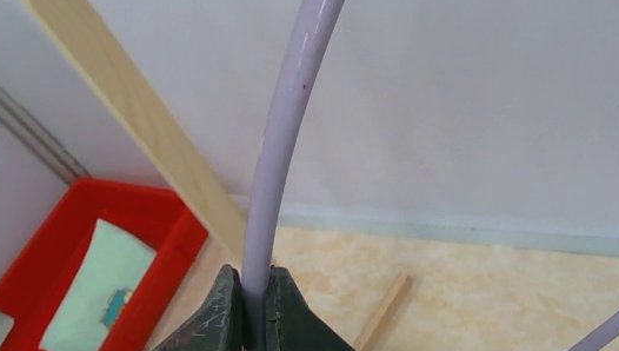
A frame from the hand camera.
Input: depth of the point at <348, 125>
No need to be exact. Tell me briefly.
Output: Around 59 centimeters.
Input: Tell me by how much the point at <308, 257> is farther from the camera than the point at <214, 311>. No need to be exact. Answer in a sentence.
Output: The point at <308, 257> is 59 centimeters farther back.
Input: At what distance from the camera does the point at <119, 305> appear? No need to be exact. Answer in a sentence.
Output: I'd say 72 centimeters.
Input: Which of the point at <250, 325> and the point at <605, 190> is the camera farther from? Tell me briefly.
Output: The point at <605, 190>.
